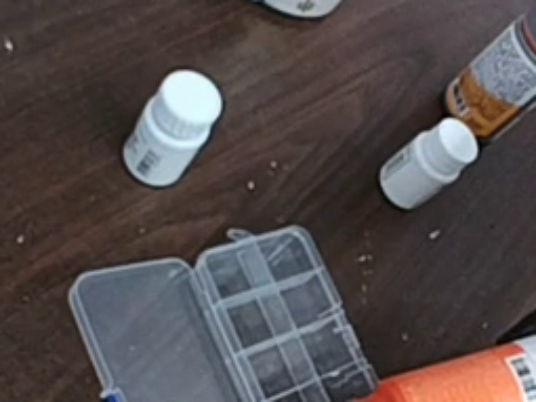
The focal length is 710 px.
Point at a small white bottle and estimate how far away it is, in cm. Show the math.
Location: (175, 129)
Opposite edges: (141, 110), (201, 146)
Apparent size = √((201 − 141)² + (146 − 110)²) = 70 px
True size ≈ 3.3 cm
Depth = focal length × true size ÷ apparent size = 710 × 3.3 ÷ 70 = 33.5 cm
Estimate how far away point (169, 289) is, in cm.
33.4
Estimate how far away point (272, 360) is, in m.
0.327
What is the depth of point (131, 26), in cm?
40.4
